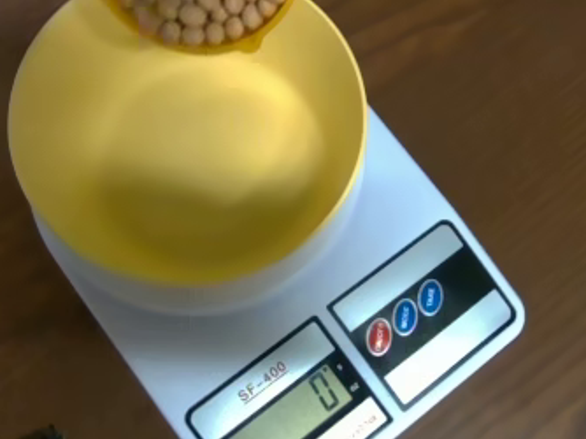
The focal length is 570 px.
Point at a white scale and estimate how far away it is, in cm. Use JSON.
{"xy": [290, 381], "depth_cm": 23.6}
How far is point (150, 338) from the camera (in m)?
0.234
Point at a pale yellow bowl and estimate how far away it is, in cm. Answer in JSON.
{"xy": [188, 153], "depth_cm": 23.3}
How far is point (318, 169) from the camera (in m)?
0.232
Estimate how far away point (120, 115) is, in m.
0.229
